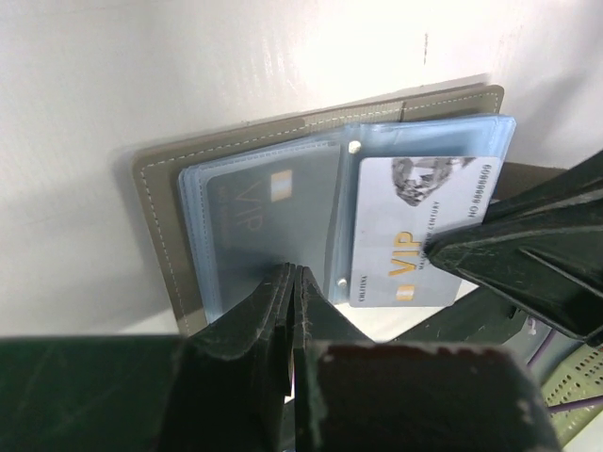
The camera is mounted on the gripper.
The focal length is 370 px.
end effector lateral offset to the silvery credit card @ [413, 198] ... Right by 4.6 cm.
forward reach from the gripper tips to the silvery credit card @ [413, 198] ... 1.8 cm.
